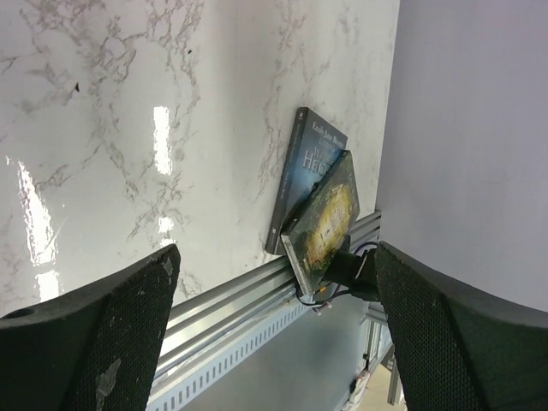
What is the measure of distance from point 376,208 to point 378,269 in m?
0.781

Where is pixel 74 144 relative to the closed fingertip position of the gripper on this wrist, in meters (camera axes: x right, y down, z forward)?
(-0.159, -0.068, 0.112)

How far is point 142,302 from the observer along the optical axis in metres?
0.106

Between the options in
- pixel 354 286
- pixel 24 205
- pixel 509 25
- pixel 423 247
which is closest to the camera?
pixel 24 205

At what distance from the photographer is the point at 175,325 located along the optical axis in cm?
38.1

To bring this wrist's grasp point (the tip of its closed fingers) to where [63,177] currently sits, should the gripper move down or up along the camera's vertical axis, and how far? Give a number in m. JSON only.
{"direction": "up", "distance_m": 0.041}

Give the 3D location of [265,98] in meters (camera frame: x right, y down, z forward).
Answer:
(-0.018, -0.139, 0.433)

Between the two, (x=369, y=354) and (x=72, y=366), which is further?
(x=369, y=354)

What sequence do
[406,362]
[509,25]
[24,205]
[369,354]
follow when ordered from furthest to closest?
[369,354] > [509,25] > [24,205] > [406,362]

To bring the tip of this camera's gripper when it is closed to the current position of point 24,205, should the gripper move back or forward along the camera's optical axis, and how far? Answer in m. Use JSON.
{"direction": "forward", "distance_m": 0.093}

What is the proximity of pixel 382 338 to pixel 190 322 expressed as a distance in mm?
934

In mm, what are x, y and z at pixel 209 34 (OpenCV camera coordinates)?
(-72, -178, 344)

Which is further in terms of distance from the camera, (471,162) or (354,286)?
(471,162)

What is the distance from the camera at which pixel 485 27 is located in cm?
68.2

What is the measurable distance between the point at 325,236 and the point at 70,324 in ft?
1.678

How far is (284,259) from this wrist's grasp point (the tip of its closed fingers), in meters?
0.401

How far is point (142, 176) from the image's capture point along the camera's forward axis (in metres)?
0.314

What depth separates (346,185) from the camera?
0.599 m

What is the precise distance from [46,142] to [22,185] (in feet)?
0.115

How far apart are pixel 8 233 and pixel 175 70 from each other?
19.5 cm

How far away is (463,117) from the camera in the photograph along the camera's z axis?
73.3cm

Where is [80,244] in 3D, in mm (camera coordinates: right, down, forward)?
(-166, 32, 280)

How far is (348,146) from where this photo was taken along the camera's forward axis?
0.661m

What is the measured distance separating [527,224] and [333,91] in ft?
1.675

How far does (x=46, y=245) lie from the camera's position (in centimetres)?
25.9

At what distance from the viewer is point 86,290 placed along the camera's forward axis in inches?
3.72

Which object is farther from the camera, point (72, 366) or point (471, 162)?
point (471, 162)
